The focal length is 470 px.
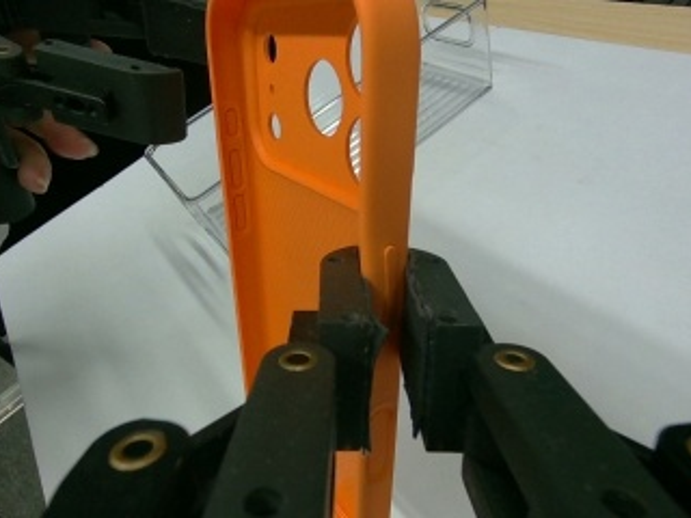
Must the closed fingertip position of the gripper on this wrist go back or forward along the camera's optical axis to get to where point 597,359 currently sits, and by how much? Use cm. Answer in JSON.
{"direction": "forward", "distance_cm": 10.4}

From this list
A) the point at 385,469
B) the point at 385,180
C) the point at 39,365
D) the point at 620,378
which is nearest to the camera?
the point at 385,180

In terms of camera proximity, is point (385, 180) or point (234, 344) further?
point (234, 344)

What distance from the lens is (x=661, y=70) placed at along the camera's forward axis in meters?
0.328

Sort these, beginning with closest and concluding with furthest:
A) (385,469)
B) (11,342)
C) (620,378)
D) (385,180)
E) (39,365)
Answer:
1. (385,180)
2. (385,469)
3. (620,378)
4. (39,365)
5. (11,342)

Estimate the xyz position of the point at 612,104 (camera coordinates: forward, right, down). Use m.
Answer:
(0.322, 0.183, -0.106)

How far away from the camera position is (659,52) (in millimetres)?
341

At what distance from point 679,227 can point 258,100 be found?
236 millimetres

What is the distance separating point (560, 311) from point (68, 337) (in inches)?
13.11

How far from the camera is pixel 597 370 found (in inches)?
8.42

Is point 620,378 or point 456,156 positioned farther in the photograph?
point 456,156

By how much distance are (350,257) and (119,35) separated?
159 millimetres

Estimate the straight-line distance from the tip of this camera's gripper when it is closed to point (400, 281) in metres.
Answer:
0.031

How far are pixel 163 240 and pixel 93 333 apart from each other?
0.090 m

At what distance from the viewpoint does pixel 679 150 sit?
0.279 m

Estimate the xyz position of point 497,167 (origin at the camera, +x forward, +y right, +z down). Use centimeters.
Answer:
(31.8, 10.3, -6.2)

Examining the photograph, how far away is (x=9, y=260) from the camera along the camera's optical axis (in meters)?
0.442

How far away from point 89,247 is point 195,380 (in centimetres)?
20.6

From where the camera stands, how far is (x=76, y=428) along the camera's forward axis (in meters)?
0.286

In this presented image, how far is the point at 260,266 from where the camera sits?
14.3 centimetres

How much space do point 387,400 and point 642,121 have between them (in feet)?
0.988

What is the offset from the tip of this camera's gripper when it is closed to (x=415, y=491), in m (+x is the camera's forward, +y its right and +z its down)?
(0.093, 0.023, 0.095)

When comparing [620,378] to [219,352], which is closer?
[620,378]

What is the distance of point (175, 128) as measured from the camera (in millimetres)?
143

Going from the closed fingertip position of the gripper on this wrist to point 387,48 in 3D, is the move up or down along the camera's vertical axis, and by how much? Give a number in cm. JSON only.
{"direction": "up", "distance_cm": 3.6}

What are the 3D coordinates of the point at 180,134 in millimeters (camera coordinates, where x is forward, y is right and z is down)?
(146, -52, -39)

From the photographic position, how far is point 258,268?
0.471ft
